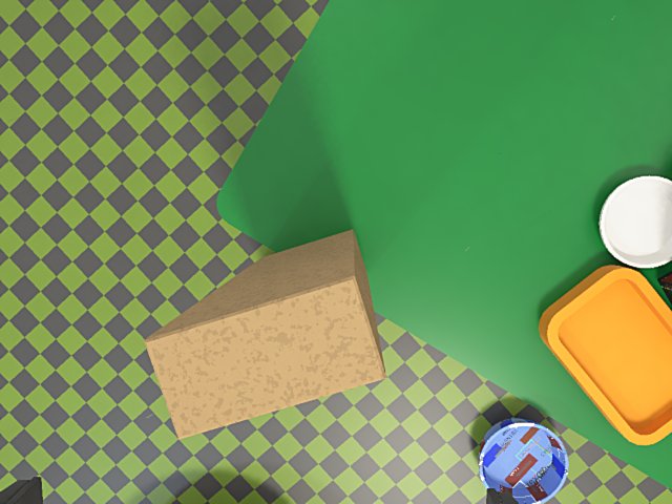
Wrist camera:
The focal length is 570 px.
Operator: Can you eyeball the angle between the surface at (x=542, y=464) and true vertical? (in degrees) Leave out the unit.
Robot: 90
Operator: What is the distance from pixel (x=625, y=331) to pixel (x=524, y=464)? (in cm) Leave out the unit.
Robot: 11.0
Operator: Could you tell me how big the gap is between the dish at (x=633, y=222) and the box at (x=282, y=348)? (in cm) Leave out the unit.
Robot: 14.8
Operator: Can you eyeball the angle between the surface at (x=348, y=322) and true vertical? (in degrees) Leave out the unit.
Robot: 90
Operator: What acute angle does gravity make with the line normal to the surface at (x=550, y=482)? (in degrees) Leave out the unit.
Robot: 78
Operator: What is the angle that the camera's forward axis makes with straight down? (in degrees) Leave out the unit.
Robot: 6
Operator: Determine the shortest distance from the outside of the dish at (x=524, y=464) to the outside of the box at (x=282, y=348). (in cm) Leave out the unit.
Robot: 12.9
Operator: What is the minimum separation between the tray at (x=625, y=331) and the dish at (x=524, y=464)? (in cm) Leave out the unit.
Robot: 3.3
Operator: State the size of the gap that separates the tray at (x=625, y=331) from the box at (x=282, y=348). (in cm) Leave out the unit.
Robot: 11.7
